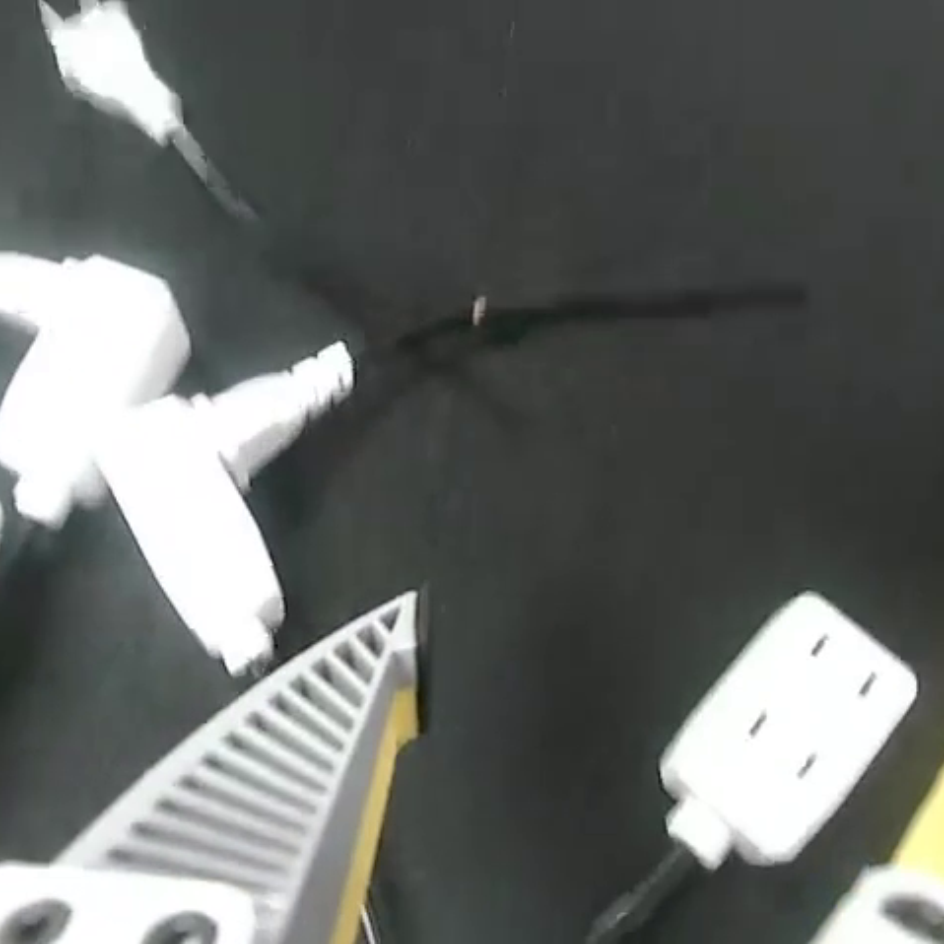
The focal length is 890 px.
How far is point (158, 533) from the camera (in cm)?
17.7
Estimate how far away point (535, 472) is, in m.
0.213
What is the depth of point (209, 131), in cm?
24.5
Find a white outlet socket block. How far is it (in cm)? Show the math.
Location: (787, 734)
Opposite edges: (679, 866), (866, 632)
Size in pixels = sqrt((866 - 679)^2 + (866 - 632)^2) = 300 px
Actual size ≈ 6.1 cm
Distance from the camera = focal length * actual size / size in pixels = 890 * 6.1 / 300 = 18.1 cm
